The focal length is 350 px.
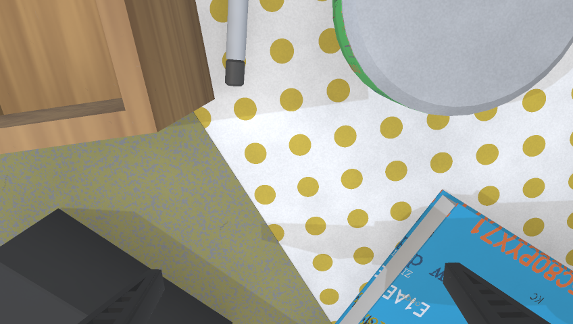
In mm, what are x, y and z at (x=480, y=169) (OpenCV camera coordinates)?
(93, 4, 169)

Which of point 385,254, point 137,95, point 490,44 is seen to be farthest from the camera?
point 385,254

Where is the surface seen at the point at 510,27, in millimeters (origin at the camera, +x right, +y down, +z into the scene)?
(75, -45, 118)

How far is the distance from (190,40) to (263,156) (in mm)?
61

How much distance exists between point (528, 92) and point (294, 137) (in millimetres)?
107

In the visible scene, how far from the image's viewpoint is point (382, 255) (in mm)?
183

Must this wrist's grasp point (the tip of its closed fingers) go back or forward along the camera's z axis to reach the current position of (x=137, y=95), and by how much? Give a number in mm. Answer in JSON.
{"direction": "back", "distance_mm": 47}

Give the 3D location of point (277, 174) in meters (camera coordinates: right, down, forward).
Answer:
(-0.004, 0.006, 0.171)

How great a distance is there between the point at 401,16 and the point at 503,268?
12.6cm

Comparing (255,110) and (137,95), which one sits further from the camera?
(255,110)

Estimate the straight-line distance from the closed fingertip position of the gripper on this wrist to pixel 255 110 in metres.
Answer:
0.075

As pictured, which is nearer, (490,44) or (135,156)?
(490,44)

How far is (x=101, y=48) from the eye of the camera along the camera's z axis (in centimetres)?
15.1

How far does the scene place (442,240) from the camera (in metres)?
0.160

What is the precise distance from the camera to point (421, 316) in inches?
6.79

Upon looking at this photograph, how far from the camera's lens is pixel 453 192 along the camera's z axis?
17.3 centimetres

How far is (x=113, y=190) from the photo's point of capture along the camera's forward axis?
0.568ft

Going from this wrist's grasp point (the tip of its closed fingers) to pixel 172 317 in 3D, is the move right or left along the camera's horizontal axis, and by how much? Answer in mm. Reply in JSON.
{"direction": "left", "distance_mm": 61}

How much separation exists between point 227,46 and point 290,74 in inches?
1.18

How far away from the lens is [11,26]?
0.488 feet

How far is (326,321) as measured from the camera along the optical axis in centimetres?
19.5

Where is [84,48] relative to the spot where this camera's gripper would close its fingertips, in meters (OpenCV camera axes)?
(-0.093, -0.092, 0.016)

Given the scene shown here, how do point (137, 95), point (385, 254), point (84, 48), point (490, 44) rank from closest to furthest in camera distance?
point (137, 95) → point (490, 44) → point (84, 48) → point (385, 254)

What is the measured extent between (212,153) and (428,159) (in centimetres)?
10.3

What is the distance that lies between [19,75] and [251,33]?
0.104m

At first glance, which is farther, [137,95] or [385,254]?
[385,254]

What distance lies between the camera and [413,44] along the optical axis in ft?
0.393
